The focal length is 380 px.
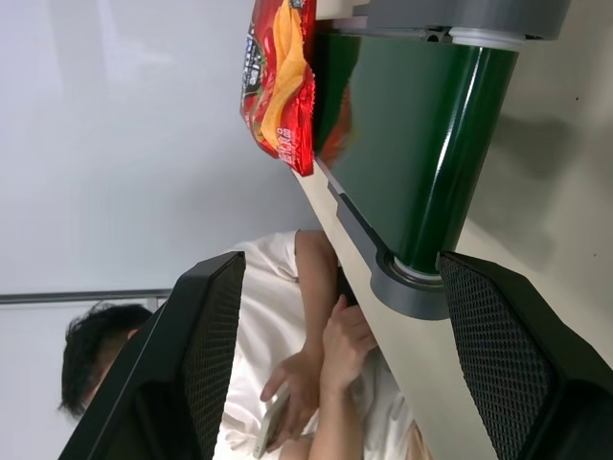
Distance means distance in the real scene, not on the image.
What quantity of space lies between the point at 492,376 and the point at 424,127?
0.232ft

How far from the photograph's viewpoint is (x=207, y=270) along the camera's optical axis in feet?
0.280

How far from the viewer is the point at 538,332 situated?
6.5 centimetres

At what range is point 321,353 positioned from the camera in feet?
2.402

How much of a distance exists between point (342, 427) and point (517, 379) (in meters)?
0.646

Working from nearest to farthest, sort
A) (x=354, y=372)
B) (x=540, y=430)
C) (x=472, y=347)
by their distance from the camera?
(x=540, y=430)
(x=472, y=347)
(x=354, y=372)

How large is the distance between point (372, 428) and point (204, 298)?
67.6 centimetres

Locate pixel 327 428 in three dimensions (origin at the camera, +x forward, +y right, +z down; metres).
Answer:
(0.644, 0.033, 0.340)

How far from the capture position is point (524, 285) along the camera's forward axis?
77mm

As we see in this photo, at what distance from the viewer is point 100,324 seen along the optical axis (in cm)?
75.4

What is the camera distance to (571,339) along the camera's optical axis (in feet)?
0.209

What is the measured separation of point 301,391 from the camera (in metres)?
0.676

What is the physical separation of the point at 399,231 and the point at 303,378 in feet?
2.046

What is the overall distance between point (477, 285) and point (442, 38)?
0.068 meters

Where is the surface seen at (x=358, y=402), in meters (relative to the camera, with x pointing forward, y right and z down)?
(0.663, 0.090, 0.303)

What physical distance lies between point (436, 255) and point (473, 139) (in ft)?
0.120

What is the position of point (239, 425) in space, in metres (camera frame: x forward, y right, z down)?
(0.730, -0.131, 0.378)

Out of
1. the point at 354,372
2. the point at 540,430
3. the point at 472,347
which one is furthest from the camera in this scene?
the point at 354,372

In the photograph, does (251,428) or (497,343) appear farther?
(251,428)

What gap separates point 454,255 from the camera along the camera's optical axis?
0.328 ft

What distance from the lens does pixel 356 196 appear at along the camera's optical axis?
0.173m

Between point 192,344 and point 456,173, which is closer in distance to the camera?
point 192,344

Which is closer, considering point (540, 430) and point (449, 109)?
point (540, 430)
